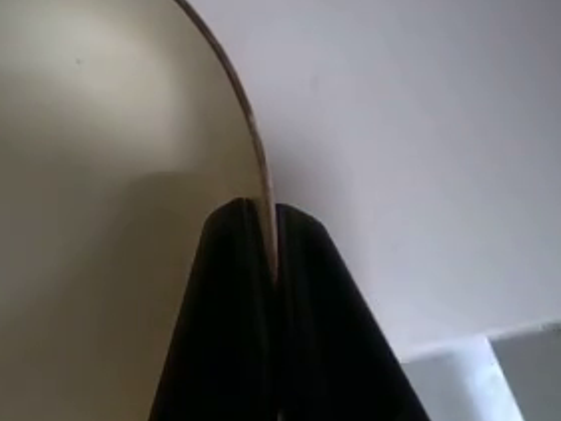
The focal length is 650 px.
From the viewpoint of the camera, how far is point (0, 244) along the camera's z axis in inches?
6.61

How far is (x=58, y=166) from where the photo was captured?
16.9 cm

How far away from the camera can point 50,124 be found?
0.170 metres

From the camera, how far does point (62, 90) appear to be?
0.552 ft

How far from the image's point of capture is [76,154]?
0.554 feet
